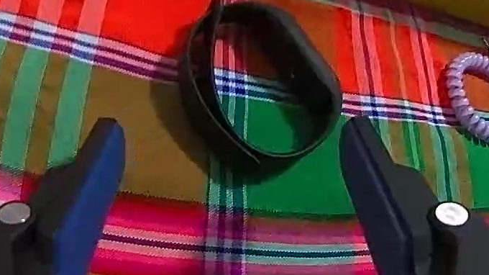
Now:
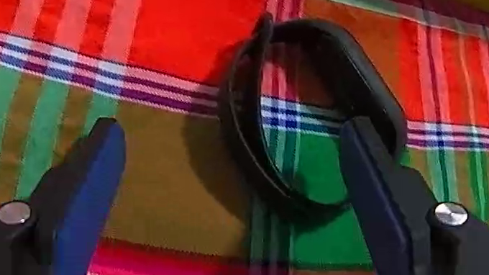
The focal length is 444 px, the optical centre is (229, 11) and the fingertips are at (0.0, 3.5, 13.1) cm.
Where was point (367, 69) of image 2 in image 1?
[308, 48]
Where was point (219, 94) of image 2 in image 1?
[179, 64]
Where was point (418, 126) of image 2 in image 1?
[354, 98]
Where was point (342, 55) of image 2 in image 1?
[287, 36]
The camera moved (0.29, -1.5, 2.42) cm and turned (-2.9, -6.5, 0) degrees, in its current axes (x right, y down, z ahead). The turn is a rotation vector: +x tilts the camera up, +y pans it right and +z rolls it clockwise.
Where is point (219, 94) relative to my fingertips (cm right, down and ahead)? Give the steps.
Same point in image 1: (179, 64)
Lens distortion: small
Without the rotation = (179, 64) rotated by (2.9, 6.5, 0) degrees = (230, 41)
Disparity in y = 41 - 94 = -53 px
Pixels from centre = 41 - 11 = 30 px
Depth = (focal length * move down - pixels from centre * move ahead) / disparity = (444 * (-1.5) - 30 * 2.42) / (-53) = (-666 - 72.6) / (-53) = -738.6 / (-53) = 13.9 cm
Right of the camera = (x - centre x) * depth / focal length = (219 - 229) * 13.9 / 444 = -0.3 cm
Down from the camera = (y - centre y) * depth / focal length = (94 - 11) * 13.9 / 444 = 2.6 cm
From the fingertips = (right, down, depth) - fingertips = (-0.3, 2.6, 13.9) - (0.0, 3.5, 13.1) = (-0.3, -0.9, 0.8) cm
Between the fingers? maybe
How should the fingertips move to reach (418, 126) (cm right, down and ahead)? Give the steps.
Same point in image 1: (354, 98)
Lens distortion: too large to triangulate
Depth by eye ≈ 14.8 cm
Right of the camera ≈ 6.9 cm
Down from the camera ≈ 4.2 cm
From the fingertips = (right, down, depth) - fingertips = (6.9, 4.2, 14.8) - (0.0, 3.5, 13.1) = (6.9, 0.7, 1.7) cm
Between the fingers? no
